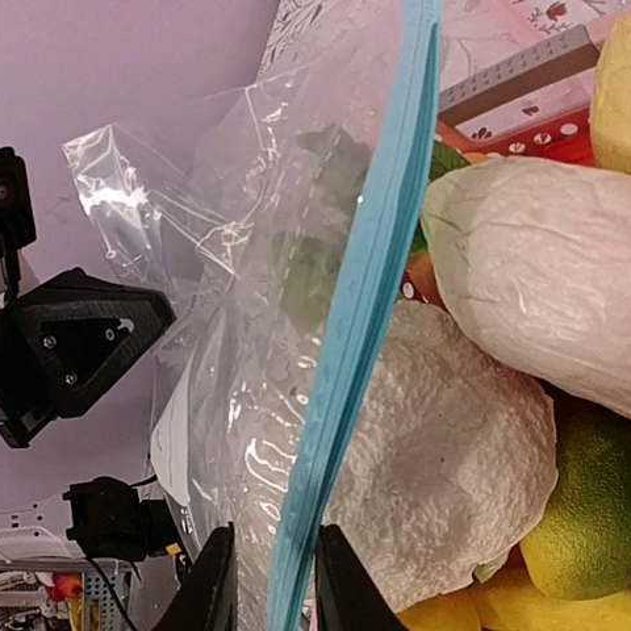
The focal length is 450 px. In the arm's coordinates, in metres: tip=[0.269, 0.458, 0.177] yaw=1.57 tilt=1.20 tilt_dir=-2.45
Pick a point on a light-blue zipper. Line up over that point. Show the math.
Light-blue zipper: pixel (326, 441)
Where the gripper would land: (379, 527)
Error right in the picture ≈ 0.014 m (measured in the arm's xy plane; from this camera angle, the point appears left of the landing spot)
Error up in the picture ≈ 0.023 m
Picture right, in the arm's axes = (cos(yaw), sin(yaw)) = (cos(1.57), sin(1.57)) = (0.001, 1.000)
Picture up, in the arm's axes = (-sin(yaw), cos(yaw)) = (-1.000, 0.001)
Move = error right × picture right + error up × picture up = 0.014 × (0.001, 1.000) + 0.023 × (-1.000, 0.001) = (-0.023, 0.014) m
Target = tip + move = (0.269, 0.458) + (-0.023, 0.014) = (0.246, 0.472) m
Distance to move = √((-0.023)² + 0.014²) = 0.027 m
Lined up to begin with (within 0.02 m)? 0.027 ≥ 0.02, so no
